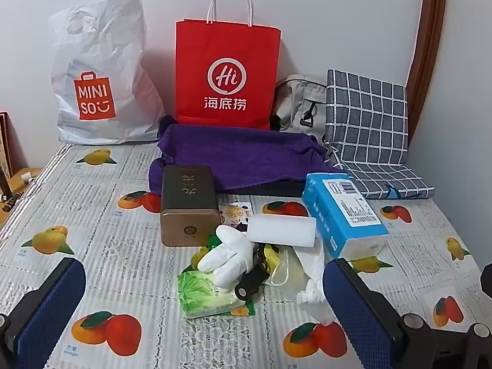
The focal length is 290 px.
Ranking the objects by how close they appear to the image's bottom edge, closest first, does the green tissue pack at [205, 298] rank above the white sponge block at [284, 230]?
yes
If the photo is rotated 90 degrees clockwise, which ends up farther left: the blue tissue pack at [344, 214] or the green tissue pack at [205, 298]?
the green tissue pack
